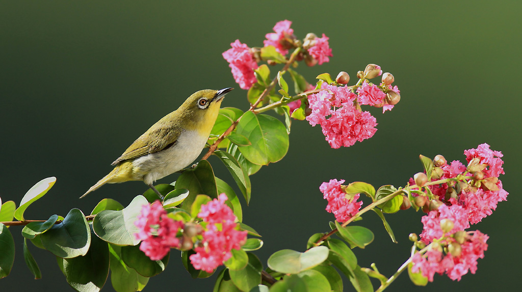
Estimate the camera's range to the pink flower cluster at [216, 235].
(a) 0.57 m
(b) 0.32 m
(b) 0.32 m
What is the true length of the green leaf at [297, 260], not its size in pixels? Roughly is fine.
0.03 m
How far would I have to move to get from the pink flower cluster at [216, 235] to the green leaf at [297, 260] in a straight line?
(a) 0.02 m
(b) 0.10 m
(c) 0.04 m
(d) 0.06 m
(d) 0.06 m
